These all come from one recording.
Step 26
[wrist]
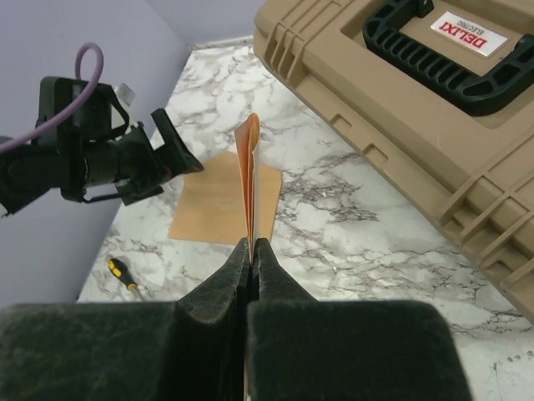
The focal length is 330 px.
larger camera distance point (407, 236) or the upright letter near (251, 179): point (407, 236)
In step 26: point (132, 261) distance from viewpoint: 648 mm
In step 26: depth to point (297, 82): 341 mm
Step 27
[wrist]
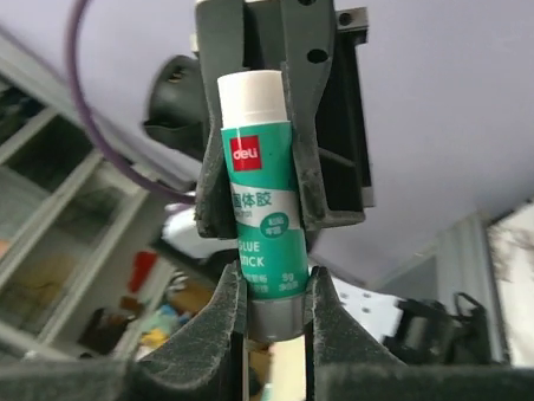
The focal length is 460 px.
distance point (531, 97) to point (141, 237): 2430 mm
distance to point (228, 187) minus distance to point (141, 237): -2623 mm
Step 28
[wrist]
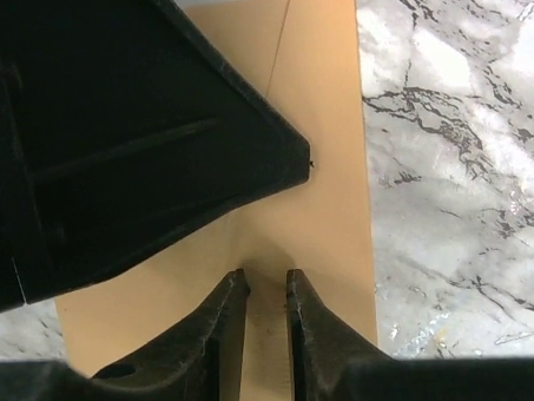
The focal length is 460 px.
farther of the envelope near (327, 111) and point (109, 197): the envelope near (327, 111)
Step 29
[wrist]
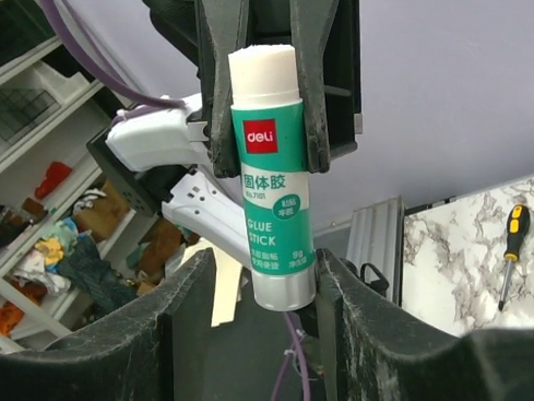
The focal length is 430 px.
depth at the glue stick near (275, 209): 116 mm
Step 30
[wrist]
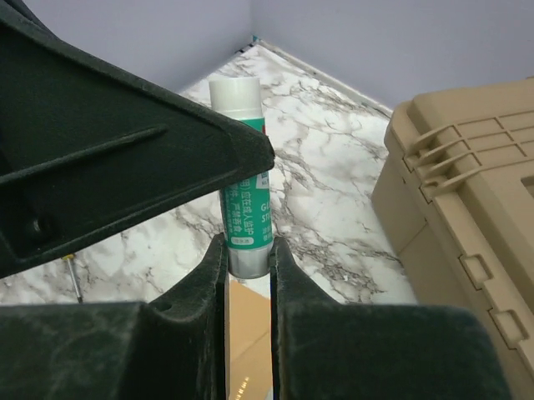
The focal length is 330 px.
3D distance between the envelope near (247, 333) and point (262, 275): 330 mm
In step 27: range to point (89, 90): 759 mm
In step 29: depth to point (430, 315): 549 mm
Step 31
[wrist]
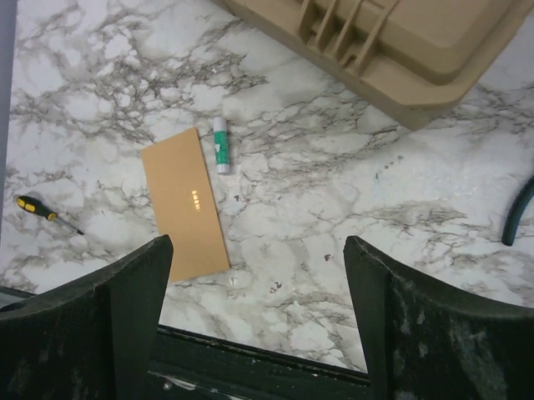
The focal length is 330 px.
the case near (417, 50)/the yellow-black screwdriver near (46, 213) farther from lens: the yellow-black screwdriver
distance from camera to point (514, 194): 363 mm
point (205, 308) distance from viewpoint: 490 mm
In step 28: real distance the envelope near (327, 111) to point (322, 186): 23 mm
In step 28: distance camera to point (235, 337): 136 mm
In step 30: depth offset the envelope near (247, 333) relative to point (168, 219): -84 mm
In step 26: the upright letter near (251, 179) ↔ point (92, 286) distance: 674 mm
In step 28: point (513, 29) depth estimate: 130 mm
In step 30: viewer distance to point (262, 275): 125 mm
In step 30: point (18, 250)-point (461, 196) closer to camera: point (18, 250)
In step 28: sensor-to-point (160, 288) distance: 158 mm
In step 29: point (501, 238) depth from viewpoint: 569 mm
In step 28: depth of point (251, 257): 152 mm
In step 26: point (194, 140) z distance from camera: 683 mm
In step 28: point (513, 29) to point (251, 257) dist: 103 mm
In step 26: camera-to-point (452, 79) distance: 231 mm
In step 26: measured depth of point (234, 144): 626 mm
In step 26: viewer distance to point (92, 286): 679 mm
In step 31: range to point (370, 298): 112 mm
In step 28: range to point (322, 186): 144 mm
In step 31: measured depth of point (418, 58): 204 mm
